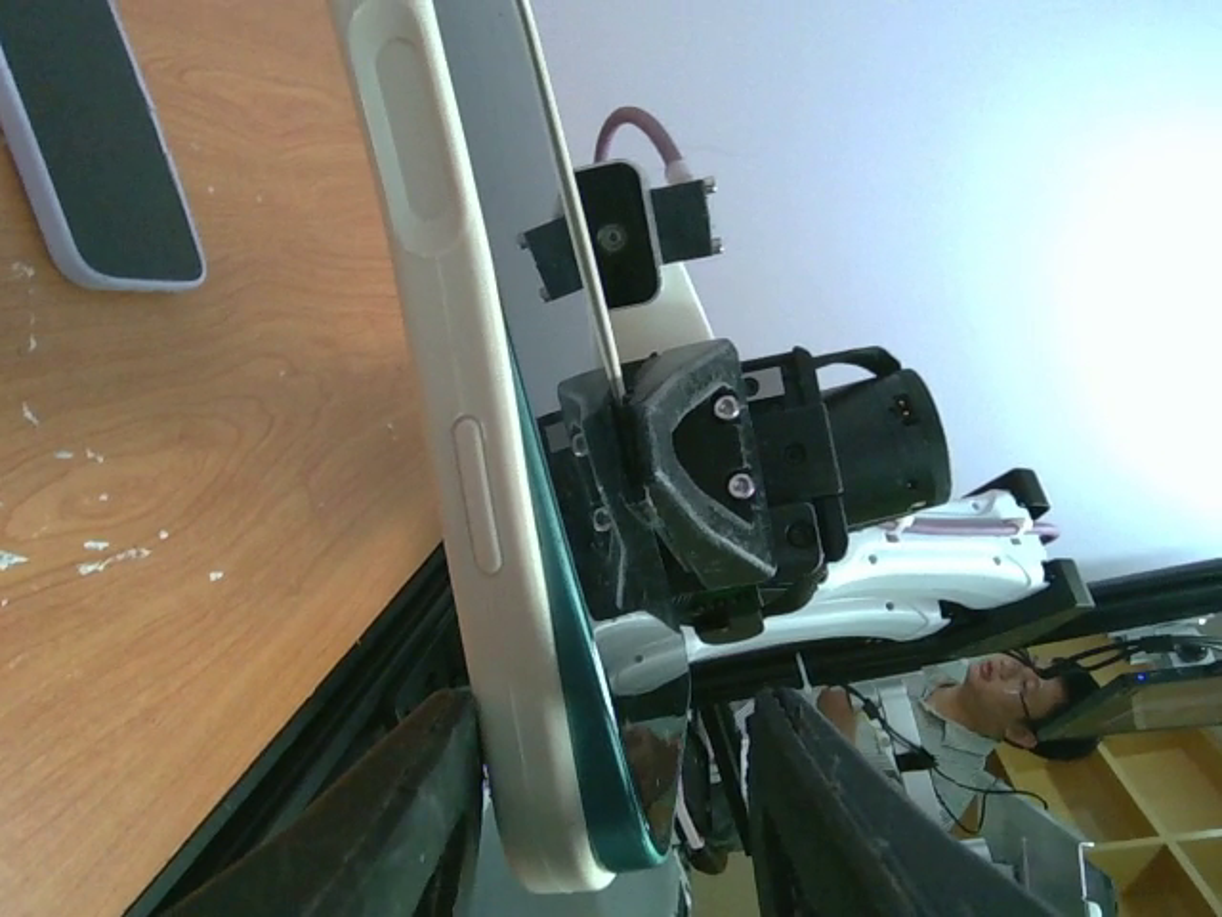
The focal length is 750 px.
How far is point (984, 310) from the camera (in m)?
0.695
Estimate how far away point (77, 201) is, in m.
0.299
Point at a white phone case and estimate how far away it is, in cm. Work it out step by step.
Position in the image: (388, 37)
Edges: (432, 451), (520, 433)
Apparent span = √((520 − 432)² + (451 − 433)²) = 90 px
Real span ≈ 1.0 cm
Distance from the camera = focal length × real span ÷ apparent span = 750 × 1.0 ÷ 90 = 8.3 cm
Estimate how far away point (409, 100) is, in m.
0.084
